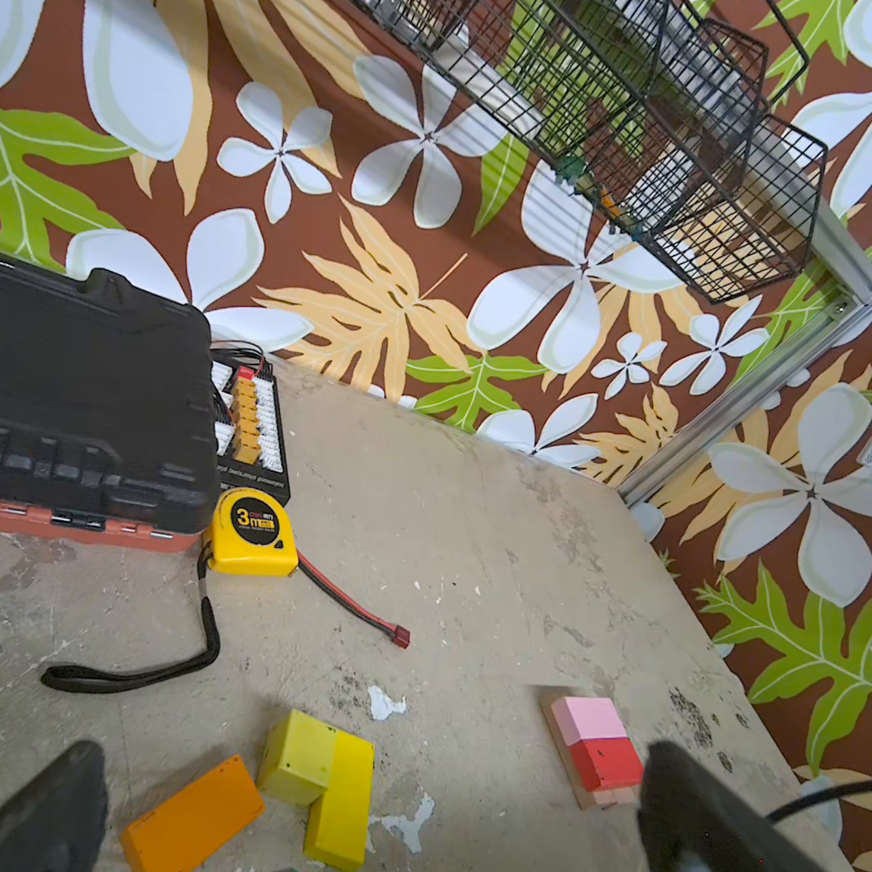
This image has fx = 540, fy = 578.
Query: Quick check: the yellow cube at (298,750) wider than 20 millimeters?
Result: Yes.
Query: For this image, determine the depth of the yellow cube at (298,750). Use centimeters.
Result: 27.4 centimeters.
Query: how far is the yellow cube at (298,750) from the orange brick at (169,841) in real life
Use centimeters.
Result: 6.7 centimeters.
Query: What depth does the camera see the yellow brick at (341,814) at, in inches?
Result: 11.1 inches.
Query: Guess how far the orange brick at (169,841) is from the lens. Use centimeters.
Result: 23.3 centimeters.
